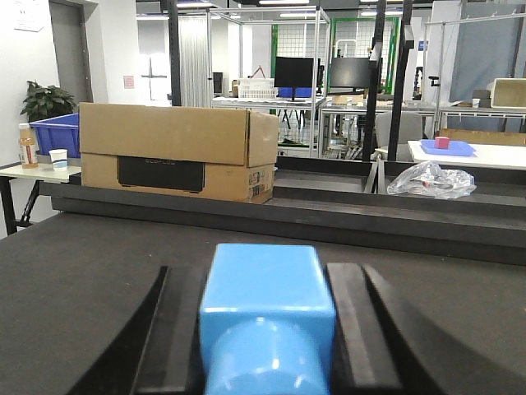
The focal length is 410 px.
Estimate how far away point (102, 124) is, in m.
1.041
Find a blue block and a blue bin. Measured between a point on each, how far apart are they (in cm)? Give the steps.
Blue block: at (268, 300), depth: about 8.7 cm
Blue bin: at (53, 133), depth: about 172.7 cm
Gap across the image: about 90.3 cm
Depth gap = 172.7 - 8.7 = 164.0 cm
Distance = sqrt(gap across the image^2 + depth gap^2) = sqrt(90.3^2 + 164.0^2) = 187.2 cm
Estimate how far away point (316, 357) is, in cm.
8.0
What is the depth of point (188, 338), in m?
0.079
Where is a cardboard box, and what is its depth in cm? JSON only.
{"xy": [177, 153], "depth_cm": 99.7}
